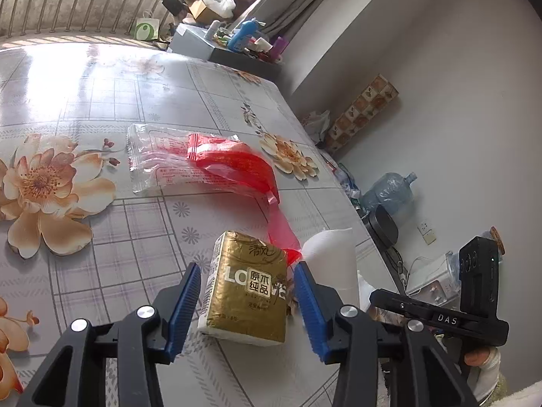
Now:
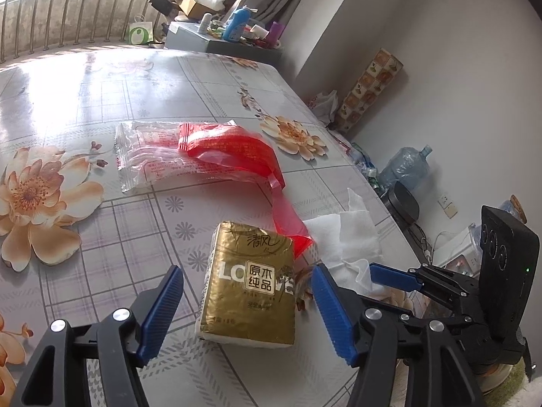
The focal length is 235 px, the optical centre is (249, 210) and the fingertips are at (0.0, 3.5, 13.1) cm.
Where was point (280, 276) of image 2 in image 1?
[275, 283]
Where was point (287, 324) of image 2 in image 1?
[280, 323]
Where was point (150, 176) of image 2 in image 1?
[160, 180]
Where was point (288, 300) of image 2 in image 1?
[281, 303]
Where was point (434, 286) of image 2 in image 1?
[410, 306]
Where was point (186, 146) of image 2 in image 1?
[195, 156]
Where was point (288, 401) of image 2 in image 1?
[275, 396]
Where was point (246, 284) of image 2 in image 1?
[248, 287]
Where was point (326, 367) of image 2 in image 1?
[308, 365]
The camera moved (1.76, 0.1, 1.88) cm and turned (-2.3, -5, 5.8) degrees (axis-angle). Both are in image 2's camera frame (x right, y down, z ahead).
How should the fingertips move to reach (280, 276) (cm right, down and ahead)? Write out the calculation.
In image 1: (275, 283)
Lens distortion: small
Without the rotation = (275, 283) rotated by (2.3, 5, -5.8) degrees = (302, 270)
Parallax in x = 302 - 280 = 22 px
Pixels from centre = 302 - 249 = 53 px
Depth = (focal length * move right - pixels from centre * move ahead) / parallax = (235 * 1.76 - 53 * 1.88) / 22 = (413.6 - 99.64) / 22 = 313.96 / 22 = 14.3 cm
Right of the camera ~ 2.0 cm
Down from the camera ~ 4.2 cm
Offset = (right, down, depth) - fingertips = (2.0, 4.2, 14.3) - (0.0, 3.5, 13.1) = (2.0, 0.7, 1.2) cm
Between the fingers? maybe
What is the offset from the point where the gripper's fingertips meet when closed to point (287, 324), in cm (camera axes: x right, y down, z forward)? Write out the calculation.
In image 1: (280, 323)
Lens distortion: noticeable, but triangulation still works here
Without the rotation = (280, 323) rotated by (2.3, 5, -5.8) degrees = (311, 309)
Parallax in x = 311 - 287 = 24 px
Pixels from centre = 311 - 249 = 62 px
Depth = (focal length * move right - pixels from centre * move ahead) / parallax = (235 * 1.76 - 62 * 1.88) / 24 = (413.6 - 116.56) / 24 = 297.04 / 24 = 12.4 cm
Right of the camera ~ 2.2 cm
Down from the camera ~ 6.6 cm
Offset = (right, down, depth) - fingertips = (2.2, 6.6, 12.4) - (0.0, 3.5, 13.1) = (2.2, 3.1, -0.7) cm
Between the fingers? no
